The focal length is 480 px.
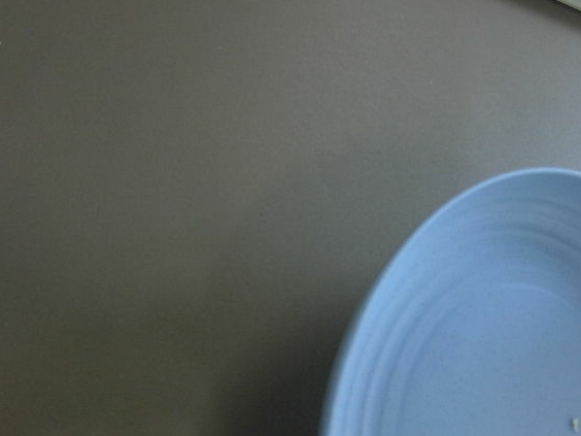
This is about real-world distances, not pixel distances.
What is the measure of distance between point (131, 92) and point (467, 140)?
18.3 cm

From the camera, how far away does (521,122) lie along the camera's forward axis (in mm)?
293

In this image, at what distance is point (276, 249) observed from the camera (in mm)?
223

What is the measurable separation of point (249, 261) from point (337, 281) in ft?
0.143

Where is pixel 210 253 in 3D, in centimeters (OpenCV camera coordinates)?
(-3.6, 1.6, 21.3)

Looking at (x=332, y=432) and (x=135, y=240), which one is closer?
(x=332, y=432)

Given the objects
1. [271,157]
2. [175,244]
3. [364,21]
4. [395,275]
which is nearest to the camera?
[395,275]

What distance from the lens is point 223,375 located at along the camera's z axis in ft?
0.657

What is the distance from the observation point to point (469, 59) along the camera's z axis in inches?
11.54

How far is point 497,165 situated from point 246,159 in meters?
0.148

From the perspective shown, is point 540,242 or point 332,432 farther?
point 540,242

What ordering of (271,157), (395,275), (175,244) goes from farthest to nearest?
(271,157) > (175,244) > (395,275)

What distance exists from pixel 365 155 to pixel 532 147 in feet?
0.371

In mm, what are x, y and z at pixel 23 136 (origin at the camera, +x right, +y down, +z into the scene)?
(-113, -34, 201)

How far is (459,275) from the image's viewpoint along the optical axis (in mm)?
206

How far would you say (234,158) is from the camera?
0.749ft

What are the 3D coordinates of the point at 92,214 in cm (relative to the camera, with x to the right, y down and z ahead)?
(-8.4, -0.1, 20.1)

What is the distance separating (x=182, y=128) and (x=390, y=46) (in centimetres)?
13.2

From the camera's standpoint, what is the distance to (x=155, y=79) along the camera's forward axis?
22.6 cm

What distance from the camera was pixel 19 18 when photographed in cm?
21.3

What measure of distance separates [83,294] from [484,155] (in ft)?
0.731

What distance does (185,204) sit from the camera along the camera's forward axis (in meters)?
0.215

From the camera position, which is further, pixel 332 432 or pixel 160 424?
pixel 160 424
